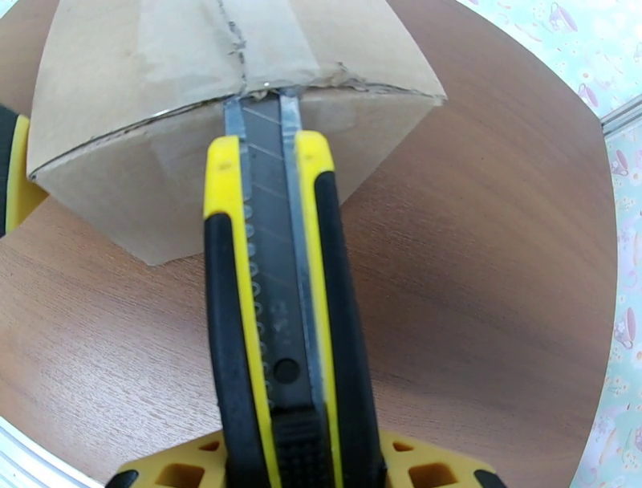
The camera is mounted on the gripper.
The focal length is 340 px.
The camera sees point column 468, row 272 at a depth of 266 millimetres.
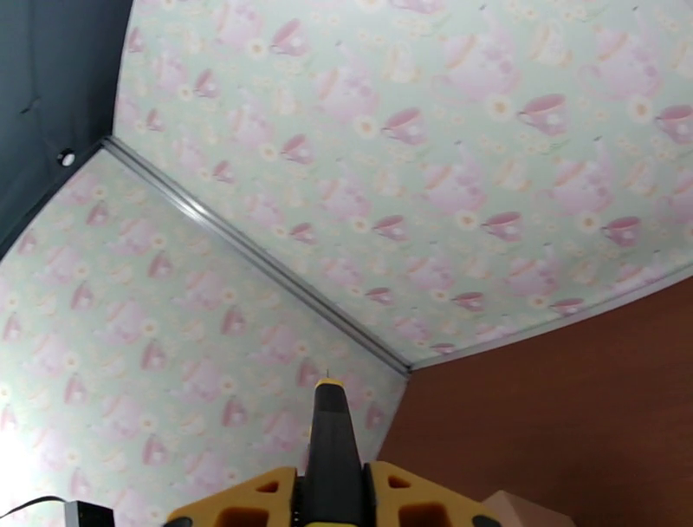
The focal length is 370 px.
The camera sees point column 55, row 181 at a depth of 2686 millimetres.
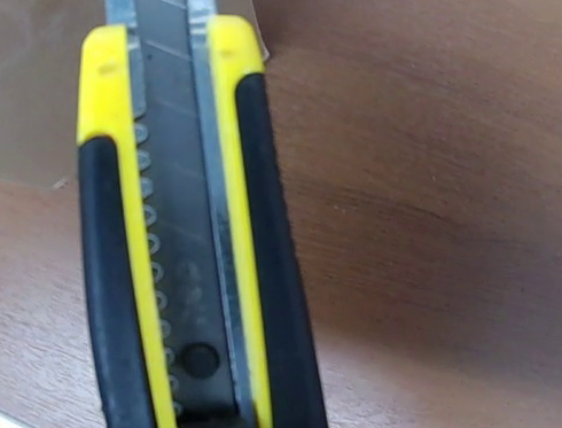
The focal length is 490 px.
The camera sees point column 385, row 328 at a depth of 221 millimetres.
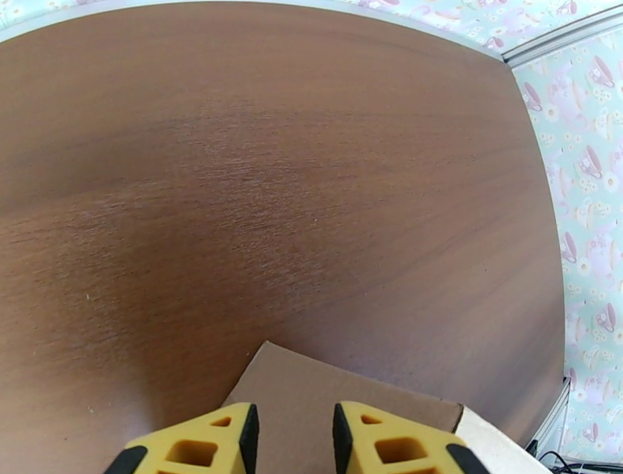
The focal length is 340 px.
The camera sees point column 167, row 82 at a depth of 211 millimetres.
